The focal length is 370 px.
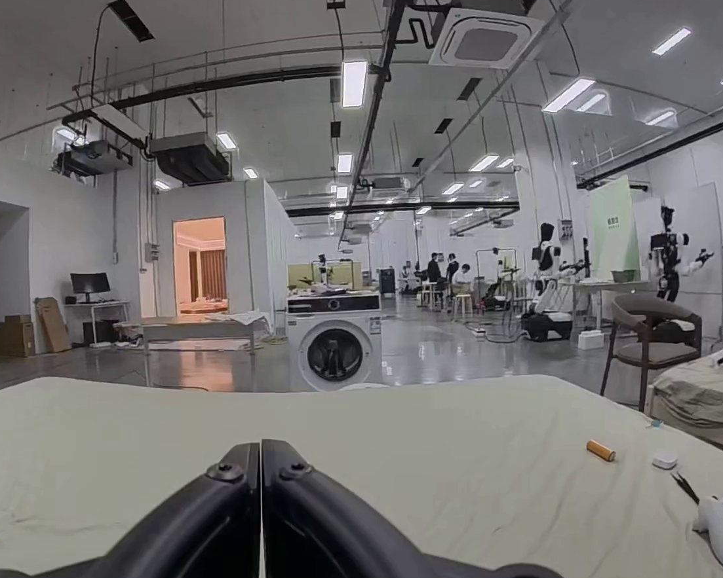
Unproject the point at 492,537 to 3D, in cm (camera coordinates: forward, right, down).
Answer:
(44.9, 21.0, 34.7)

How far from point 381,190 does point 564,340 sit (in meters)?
5.775

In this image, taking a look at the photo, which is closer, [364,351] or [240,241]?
[364,351]

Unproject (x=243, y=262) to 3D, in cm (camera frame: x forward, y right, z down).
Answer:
(716.3, -234.1, -52.9)

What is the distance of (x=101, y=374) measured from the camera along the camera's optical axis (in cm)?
342.9

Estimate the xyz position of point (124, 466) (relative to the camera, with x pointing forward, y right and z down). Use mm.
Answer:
(596, -463, 376)

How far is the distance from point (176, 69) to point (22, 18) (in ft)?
10.275

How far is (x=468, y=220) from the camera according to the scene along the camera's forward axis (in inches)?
362.56

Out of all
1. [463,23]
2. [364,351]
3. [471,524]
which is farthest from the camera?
[463,23]

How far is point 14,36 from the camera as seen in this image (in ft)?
10.496

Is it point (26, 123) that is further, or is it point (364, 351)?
point (26, 123)

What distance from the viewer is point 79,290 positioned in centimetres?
489.6

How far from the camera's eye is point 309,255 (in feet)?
28.269

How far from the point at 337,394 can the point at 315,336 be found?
1161mm

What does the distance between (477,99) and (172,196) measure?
302.50 inches

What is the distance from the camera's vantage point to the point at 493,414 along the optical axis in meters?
0.946

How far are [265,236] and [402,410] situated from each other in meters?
6.690

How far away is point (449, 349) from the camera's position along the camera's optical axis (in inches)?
193.05

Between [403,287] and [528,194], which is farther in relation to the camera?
[403,287]

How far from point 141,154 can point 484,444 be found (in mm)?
7619

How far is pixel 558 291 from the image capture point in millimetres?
5074

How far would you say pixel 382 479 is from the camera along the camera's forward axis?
2.118 feet

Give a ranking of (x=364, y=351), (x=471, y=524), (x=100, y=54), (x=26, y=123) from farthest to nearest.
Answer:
(x=26, y=123)
(x=100, y=54)
(x=364, y=351)
(x=471, y=524)
